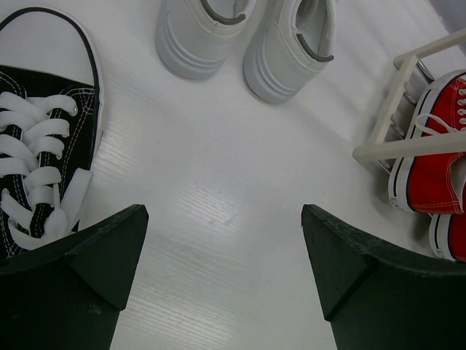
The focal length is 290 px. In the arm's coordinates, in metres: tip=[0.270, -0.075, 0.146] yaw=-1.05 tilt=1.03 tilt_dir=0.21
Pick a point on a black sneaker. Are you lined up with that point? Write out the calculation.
Black sneaker: at (51, 90)
Where the gripper would land, going straight down: (163, 205)
Error right in the picture ≈ -0.089 m
Error up in the picture ≈ 0.081 m
Picture right, in the arm's axes = (cos(yaw), sin(yaw)) = (cos(-1.05), sin(-1.05)) = (0.498, -0.867)
Picture up, in the arm's axes = (-sin(yaw), cos(yaw)) = (0.867, 0.498)
Move = error right × picture right + error up × picture up = -0.089 × (0.498, -0.867) + 0.081 × (0.867, 0.498) = (0.026, 0.118) m
Goal = tip + move = (0.270, -0.075) + (0.026, 0.118) = (0.296, 0.043) m
Distance to move = √(0.026² + 0.118²) = 0.121 m
Lined up (within 0.02 m)? 0.121 ≥ 0.02, so no
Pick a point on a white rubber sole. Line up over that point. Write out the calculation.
White rubber sole: at (191, 67)
Where the gripper would land, going straight down: (163, 205)
Error right in the picture ≈ 0.019 m
Error up in the picture ≈ 0.127 m
Picture right, in the arm's axes = (cos(yaw), sin(yaw)) = (cos(-1.05), sin(-1.05)) = (0.498, -0.867)
Picture up, in the arm's axes = (-sin(yaw), cos(yaw)) = (0.867, 0.498)
Move = error right × picture right + error up × picture up = 0.019 × (0.498, -0.867) + 0.127 × (0.867, 0.498) = (0.120, 0.047) m
Goal = tip + move = (0.270, -0.075) + (0.120, 0.047) = (0.390, -0.028) m
Distance to move = √(0.120² + 0.047²) = 0.129 m
Lined up to begin with (within 0.02 m)? 0.129 ≥ 0.02, so no
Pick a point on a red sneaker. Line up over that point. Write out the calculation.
Red sneaker: at (426, 184)
Where the gripper would land, going straight down: (163, 205)
Error right in the picture ≈ 0.298 m
Error up in the picture ≈ 0.021 m
Picture right, in the arm's axes = (cos(yaw), sin(yaw)) = (cos(-1.05), sin(-1.05)) = (0.498, -0.867)
Picture up, in the arm's axes = (-sin(yaw), cos(yaw)) = (0.867, 0.498)
Move = error right × picture right + error up × picture up = 0.298 × (0.498, -0.867) + 0.021 × (0.867, 0.498) = (0.167, -0.248) m
Goal = tip + move = (0.270, -0.075) + (0.167, -0.248) = (0.437, -0.323) m
Distance to move = √(0.167² + (-0.248)²) = 0.299 m
Lined up to begin with (within 0.02 m)? 0.299 ≥ 0.02, so no
